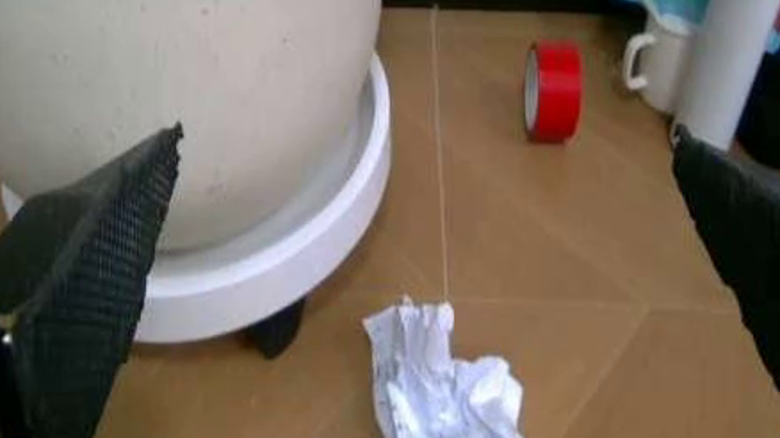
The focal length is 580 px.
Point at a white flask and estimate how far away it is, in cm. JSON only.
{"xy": [739, 20], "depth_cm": 59.4}
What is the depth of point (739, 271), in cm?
10.2
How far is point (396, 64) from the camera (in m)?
0.821
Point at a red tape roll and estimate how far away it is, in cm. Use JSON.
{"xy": [554, 89], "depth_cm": 66.4}
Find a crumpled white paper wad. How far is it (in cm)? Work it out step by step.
Position in the image: (449, 403)
Edges: (374, 411), (519, 383)
Apparent size = sqrt((519 - 374)**2 + (411 - 383)**2) = 148 px
Actual size ~ 13.1 cm
Depth = focal length * actual size / apparent size = 580 * 13.1 / 148 = 51.3 cm
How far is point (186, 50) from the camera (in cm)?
36.3
